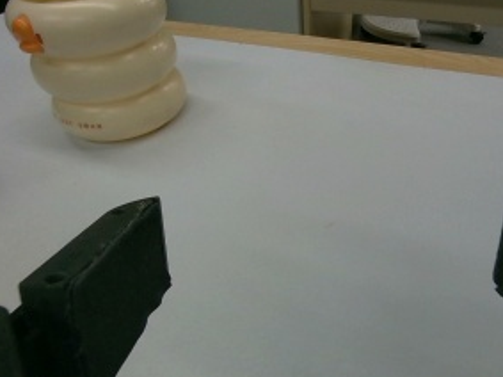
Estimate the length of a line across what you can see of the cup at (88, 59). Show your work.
Physical size ≈ 9.6 cm
Edges: (32, 73), (172, 40)
Size in the image = √((172 − 32)² + (73 − 40)²) = 144 px
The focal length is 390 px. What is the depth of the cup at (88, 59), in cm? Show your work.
Distance from the camera = focal length × physical size / size in the image = 390 × 9.6 / 144 = 26.0 cm
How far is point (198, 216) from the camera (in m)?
0.23
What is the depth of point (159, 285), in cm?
9.2
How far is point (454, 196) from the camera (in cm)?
23.0
